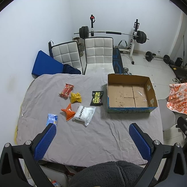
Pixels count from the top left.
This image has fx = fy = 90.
The actual distance between the grey-sheeted table located at 91,138 and the light blue packet located at 52,119 is close to 29.1 cm.
The white pouch located at 85,115 lies at roughly 52.5 cm from the camera.
The depth of the light blue packet located at 52,119 is 52.9 cm.
Of the barbell rack located at 113,33 and the blue mat located at 45,66, the camera is closer to the blue mat.
Looking through the camera, the point at 119,54 is about 183.7 cm away.
Along the camera's viewing axis, the point at 139,112 is 54.9 cm out.
The camera sees the red packet located at 67,91 at a depth of 65.7 cm.
Along the camera's viewing axis, the grey-sheeted table located at 91,138 is 48.6 cm out.
